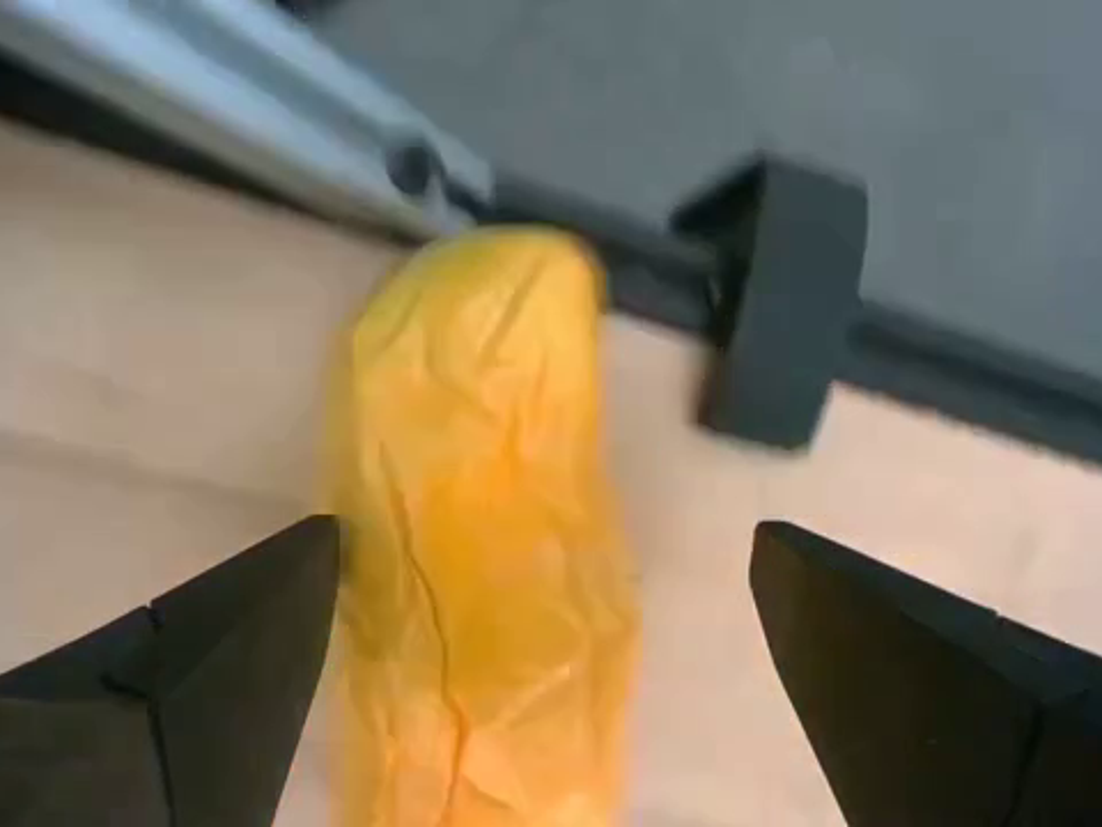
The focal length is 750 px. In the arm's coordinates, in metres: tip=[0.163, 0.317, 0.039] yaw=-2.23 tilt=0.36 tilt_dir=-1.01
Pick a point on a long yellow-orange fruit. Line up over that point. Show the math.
Long yellow-orange fruit: pixel (485, 529)
Where the gripper would land: (560, 545)
Gap right in the picture ≈ -0.010 m
Gap up in the picture ≈ 0.002 m
Picture right, in the arm's axes = (cos(yaw), sin(yaw)) = (cos(-2.23), sin(-2.23)) = (-0.612, -0.790)
Picture up, in the arm's axes = (-sin(yaw), cos(yaw)) = (0.790, -0.612)
Move = gap right × picture right + gap up × picture up = -0.010 × (-0.612, -0.790) + 0.002 × (0.790, -0.612) = (0.008, 0.007) m
New position = tip + move = (0.163, 0.317) + (0.008, 0.007) = (0.171, 0.324) m
Distance to move = √(0.008² + 0.007²) = 0.011 m
Lined up to begin with (within 0.02 m)? 0.011 < 0.02, so yes
